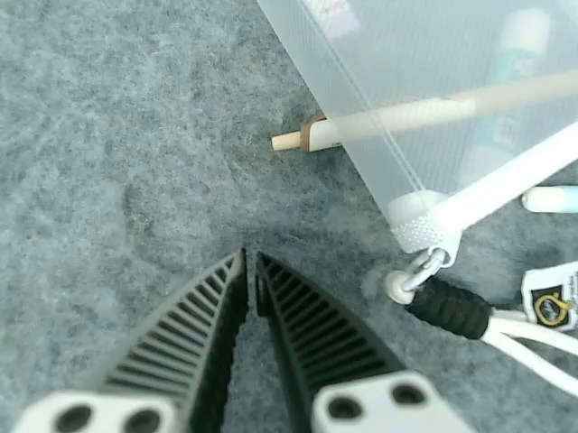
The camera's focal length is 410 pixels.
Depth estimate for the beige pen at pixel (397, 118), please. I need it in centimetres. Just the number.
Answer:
15.8
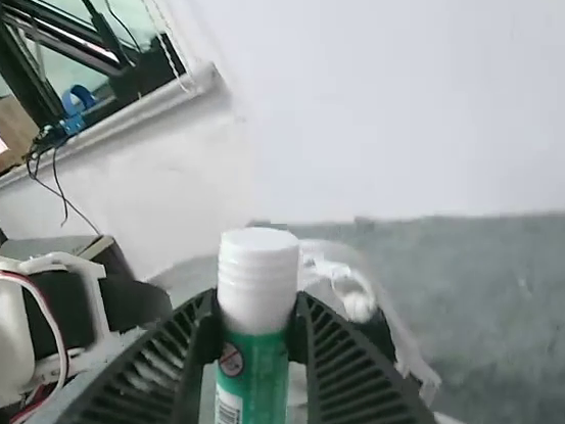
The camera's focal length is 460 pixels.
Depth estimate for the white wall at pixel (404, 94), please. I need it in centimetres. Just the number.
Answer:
49.9
